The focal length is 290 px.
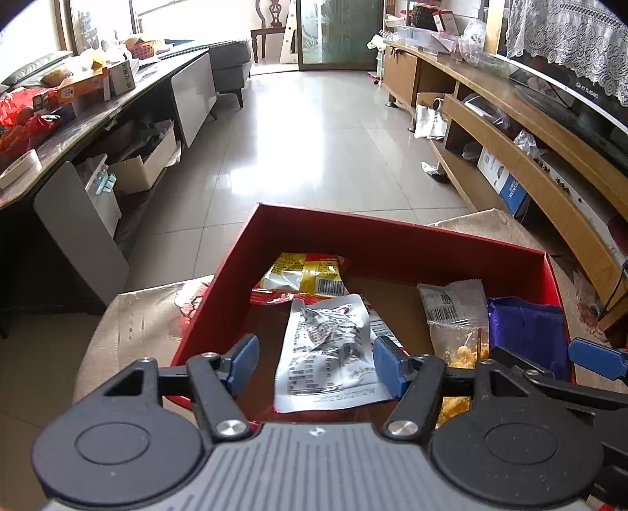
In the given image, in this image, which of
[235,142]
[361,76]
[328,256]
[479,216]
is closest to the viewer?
[328,256]

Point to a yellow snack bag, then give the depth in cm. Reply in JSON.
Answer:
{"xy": [304, 273], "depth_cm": 22.8}

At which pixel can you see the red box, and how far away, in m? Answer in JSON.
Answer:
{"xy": [393, 244], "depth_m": 0.246}

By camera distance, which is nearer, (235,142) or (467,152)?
(467,152)

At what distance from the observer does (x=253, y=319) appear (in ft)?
0.810

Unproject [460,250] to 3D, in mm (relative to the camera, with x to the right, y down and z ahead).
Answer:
(126, -20, 233)

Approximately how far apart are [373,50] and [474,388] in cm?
274.8

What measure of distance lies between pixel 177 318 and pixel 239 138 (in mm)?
1069

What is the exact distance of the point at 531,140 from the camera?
40.4cm

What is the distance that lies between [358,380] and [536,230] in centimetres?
65.0

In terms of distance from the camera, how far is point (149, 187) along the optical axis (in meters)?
0.647

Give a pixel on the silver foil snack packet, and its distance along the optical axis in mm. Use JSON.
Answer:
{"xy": [328, 352], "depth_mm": 141}

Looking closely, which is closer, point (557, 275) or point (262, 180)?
point (557, 275)

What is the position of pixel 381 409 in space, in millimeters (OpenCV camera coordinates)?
(49, 102, 198)

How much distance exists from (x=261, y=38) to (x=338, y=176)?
103.74 inches

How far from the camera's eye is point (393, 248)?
0.249 metres

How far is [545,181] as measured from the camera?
0.370m

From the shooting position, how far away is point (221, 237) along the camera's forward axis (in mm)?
720

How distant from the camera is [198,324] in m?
0.181

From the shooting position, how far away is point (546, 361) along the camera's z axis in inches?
5.79
